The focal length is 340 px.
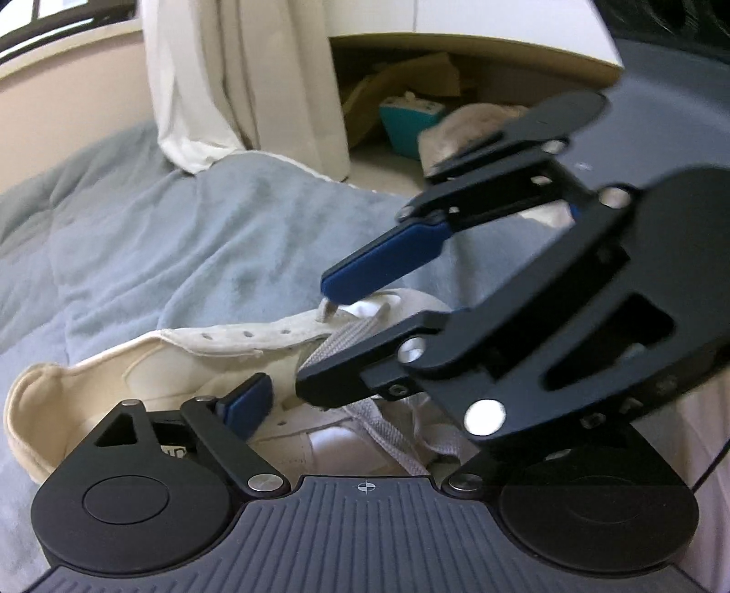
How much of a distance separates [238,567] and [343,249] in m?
0.291

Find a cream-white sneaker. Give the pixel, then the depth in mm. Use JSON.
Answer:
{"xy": [137, 365], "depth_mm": 114}

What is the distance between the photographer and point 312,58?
411 mm

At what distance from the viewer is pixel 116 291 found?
0.249 meters

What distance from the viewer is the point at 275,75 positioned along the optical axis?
0.404 meters

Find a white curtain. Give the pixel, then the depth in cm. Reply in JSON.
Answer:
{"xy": [219, 91], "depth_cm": 43.7}

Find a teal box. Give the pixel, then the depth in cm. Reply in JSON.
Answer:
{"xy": [405, 122], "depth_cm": 62.7}

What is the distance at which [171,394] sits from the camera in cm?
11.9

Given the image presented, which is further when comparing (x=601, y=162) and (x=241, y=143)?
(x=241, y=143)

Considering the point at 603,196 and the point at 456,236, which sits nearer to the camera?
the point at 603,196

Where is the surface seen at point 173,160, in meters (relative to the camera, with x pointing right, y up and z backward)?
(-0.289, 0.212, -0.426)

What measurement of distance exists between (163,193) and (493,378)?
0.446 m

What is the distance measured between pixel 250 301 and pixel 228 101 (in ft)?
1.360

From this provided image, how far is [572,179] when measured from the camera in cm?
7.8

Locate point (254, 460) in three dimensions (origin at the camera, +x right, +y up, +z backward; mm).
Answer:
(-24, -35, -67)

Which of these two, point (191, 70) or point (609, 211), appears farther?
point (191, 70)

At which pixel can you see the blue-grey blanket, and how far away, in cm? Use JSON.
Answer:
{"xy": [182, 237], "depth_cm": 31.4}

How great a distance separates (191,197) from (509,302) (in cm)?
41.3

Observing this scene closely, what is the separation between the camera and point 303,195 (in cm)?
39.4

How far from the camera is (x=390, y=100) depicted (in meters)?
0.628

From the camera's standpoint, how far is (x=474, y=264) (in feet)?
0.878
